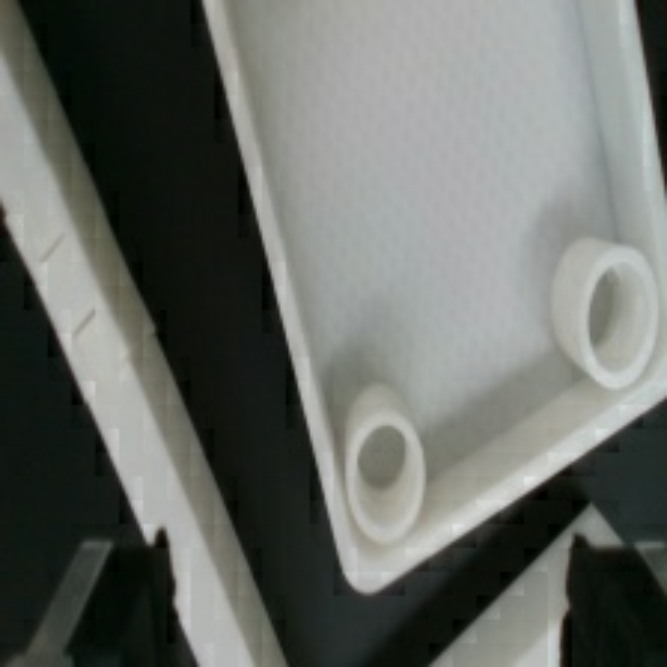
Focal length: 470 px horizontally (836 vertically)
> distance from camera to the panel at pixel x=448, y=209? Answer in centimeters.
21 centimeters
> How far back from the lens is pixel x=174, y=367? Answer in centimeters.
22 centimeters
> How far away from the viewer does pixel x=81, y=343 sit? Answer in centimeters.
19 centimeters
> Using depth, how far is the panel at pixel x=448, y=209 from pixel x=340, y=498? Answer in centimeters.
9 centimeters
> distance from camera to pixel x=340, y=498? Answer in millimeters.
195 millimeters
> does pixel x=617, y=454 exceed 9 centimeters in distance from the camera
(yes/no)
yes
